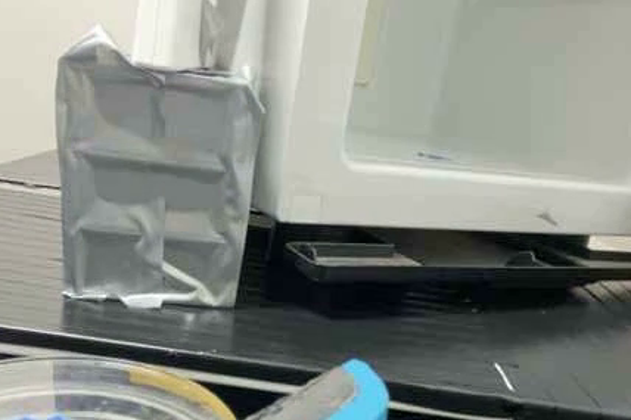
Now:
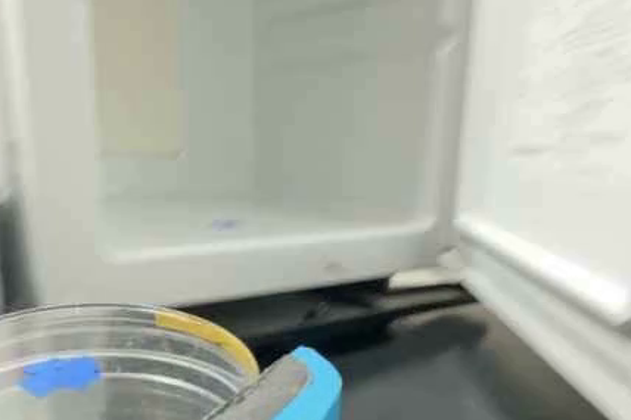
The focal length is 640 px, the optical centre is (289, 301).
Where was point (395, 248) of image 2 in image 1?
[608, 208]
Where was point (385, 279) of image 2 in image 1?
[587, 240]
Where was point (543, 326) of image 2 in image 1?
out of view
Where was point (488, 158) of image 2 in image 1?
out of view
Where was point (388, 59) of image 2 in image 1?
out of view
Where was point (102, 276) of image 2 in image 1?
[334, 182]
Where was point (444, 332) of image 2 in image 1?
out of view
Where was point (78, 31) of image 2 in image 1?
out of view
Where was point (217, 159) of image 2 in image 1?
[403, 94]
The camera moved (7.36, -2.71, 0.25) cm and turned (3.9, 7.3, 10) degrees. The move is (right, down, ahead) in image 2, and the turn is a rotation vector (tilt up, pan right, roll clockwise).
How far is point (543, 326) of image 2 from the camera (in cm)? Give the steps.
Same point in image 1: out of view, so can't triangulate
Depth by eye ~ 31.9 cm
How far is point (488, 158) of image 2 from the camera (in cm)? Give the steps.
Same point in image 1: out of view, so can't triangulate
Depth by eye ~ 41.7 cm
